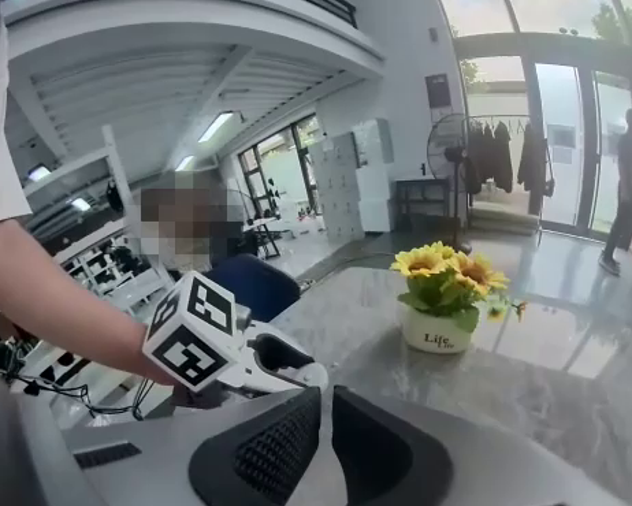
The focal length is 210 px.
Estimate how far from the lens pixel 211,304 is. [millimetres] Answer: 175
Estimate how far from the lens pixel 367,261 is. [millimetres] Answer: 2381
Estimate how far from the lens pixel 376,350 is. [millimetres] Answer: 336
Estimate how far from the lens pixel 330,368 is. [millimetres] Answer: 325
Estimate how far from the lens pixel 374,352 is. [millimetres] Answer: 334
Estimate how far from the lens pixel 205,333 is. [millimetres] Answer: 145
